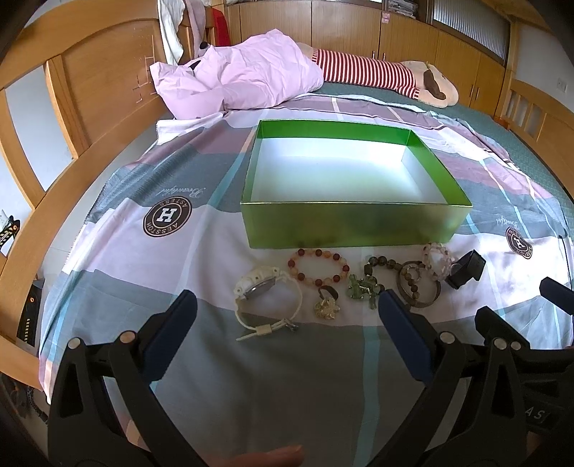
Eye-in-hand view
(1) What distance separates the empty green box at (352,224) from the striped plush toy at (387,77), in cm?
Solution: Approx. 98.2 centimeters.
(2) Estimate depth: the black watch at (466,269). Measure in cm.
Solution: Approx. 16.7 centimeters.
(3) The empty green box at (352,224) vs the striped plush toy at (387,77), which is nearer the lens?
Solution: The empty green box.
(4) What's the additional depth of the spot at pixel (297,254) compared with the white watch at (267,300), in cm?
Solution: Approx. 3.5 centimeters.
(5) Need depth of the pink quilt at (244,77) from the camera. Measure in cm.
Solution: Approx. 51.7 centimeters.
